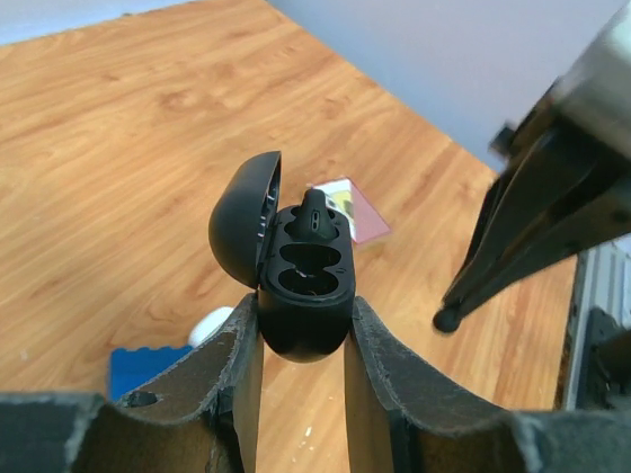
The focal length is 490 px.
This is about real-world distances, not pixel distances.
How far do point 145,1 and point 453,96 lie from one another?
504mm

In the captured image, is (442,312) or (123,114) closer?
(442,312)

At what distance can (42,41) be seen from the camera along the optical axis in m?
0.551

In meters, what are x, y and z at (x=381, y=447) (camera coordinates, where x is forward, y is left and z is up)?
(0.072, -0.010, -0.032)

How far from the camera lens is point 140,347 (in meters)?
0.377

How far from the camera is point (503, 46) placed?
2.497 feet

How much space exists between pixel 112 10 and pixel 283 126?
0.269 meters

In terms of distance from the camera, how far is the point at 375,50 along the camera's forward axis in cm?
85.9

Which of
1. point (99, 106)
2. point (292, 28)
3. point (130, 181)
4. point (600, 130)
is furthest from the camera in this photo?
point (292, 28)

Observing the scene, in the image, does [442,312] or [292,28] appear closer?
[442,312]

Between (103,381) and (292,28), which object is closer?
(103,381)

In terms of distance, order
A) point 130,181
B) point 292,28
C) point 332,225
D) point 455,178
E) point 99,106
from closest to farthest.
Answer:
point 332,225
point 130,181
point 99,106
point 455,178
point 292,28

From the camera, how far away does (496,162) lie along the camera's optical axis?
0.855 m

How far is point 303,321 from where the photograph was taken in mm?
112

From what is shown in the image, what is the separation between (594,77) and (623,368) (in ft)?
1.784

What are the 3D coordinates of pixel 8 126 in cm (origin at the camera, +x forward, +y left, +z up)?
(45.6, 29.0, 10.4)

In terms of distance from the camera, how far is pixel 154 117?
21.61 inches

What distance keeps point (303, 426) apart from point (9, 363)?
0.727ft

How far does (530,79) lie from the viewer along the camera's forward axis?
766 mm

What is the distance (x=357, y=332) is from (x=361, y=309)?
1.9cm

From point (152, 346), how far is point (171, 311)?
0.119 feet

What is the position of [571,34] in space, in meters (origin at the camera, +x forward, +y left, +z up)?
(0.709, -0.371, 0.293)

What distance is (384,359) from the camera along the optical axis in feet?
0.315
